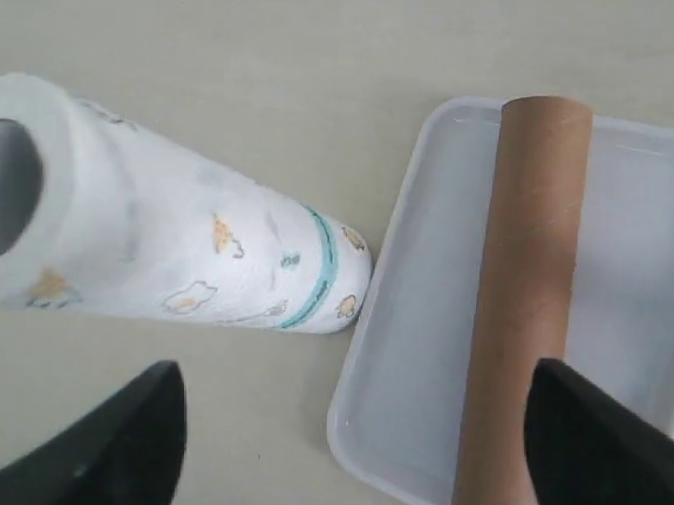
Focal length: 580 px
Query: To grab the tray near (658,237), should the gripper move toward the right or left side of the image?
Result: Right
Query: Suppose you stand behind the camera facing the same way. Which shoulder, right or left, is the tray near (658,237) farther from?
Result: Left
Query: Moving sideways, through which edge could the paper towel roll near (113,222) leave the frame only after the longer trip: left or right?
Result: Right
